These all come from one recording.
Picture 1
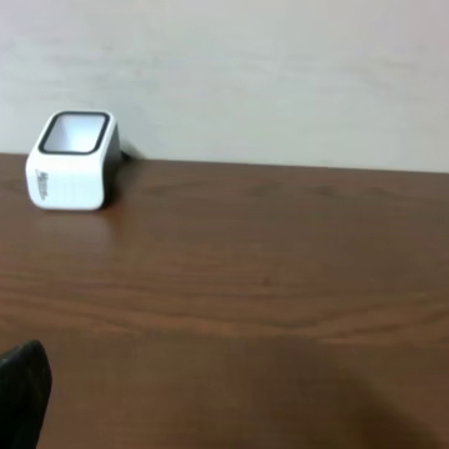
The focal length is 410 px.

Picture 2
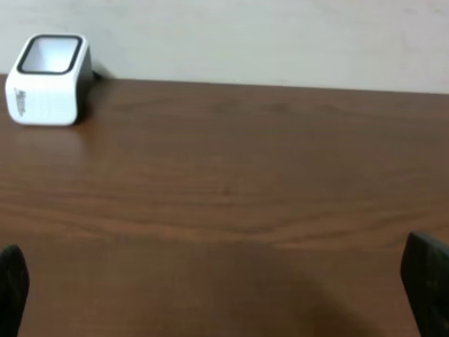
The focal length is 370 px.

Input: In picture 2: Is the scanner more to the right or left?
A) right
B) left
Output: B)
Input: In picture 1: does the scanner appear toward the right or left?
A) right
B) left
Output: B)
